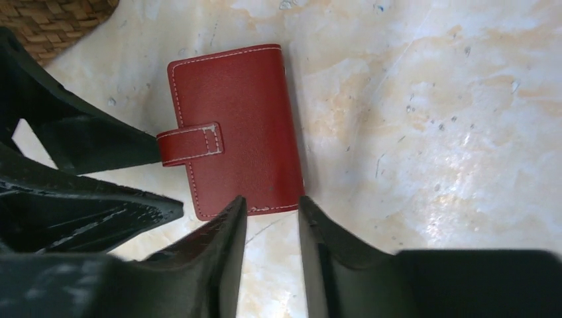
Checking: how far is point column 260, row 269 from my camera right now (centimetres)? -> It's roughly 22.0 cm from the lens.
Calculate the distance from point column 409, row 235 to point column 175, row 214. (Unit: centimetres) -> My estimate is 14.7 cm.
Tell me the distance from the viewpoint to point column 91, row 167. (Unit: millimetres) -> It's 206 mm away.
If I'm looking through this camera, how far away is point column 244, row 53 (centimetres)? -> 17.3 cm from the camera.
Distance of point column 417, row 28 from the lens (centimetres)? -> It's 16.0 cm away.
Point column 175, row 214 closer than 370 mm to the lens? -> yes
